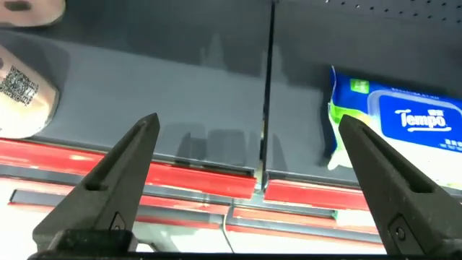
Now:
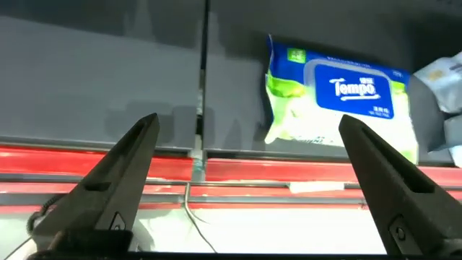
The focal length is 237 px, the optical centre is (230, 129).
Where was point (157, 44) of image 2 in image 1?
[227, 72]
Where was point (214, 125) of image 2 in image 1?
[275, 148]
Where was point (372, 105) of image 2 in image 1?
[443, 138]
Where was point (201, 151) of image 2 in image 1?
[262, 173]
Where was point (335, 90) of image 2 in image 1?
[401, 121]
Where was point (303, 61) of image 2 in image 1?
[367, 91]
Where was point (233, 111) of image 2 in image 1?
[294, 136]
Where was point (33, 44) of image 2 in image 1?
[129, 71]
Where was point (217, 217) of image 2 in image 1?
[254, 242]
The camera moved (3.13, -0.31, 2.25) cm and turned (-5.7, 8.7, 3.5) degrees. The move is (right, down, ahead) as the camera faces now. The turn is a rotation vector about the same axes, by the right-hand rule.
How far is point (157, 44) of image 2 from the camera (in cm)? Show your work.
In image 1: (227, 72)
Lens distortion: small
With the camera's turn undone = (227, 72) rotated by (5.7, -8.7, -3.5) degrees = (186, 47)
Parallax in x = 186 − 157 = 29 px
Pixels from centre = 186 − 230 = -44 px
Depth = (focal length × move right − pixels from centre × move ahead) ÷ parallax = (237 × 3.13 − (-44) × 2.25) ÷ 29 = (741.81 − (-99)) ÷ 29 = 840.81 ÷ 29 = 29.0 cm
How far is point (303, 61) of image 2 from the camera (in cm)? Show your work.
In image 1: (367, 91)
Lens distortion: small
With the camera's turn undone = (367, 91) rotated by (5.7, -8.7, -3.5) degrees = (322, 63)
Parallax in x = 322 − 303 = 19 px
Pixels from centre = 322 − 230 = 92 px
Depth = (focal length × move right − pixels from centre × move ahead) ÷ parallax = (237 × 3.13 − 92 × 2.25) ÷ 19 = (741.81 − 207) ÷ 19 = 534.81 ÷ 19 = 28.1 cm
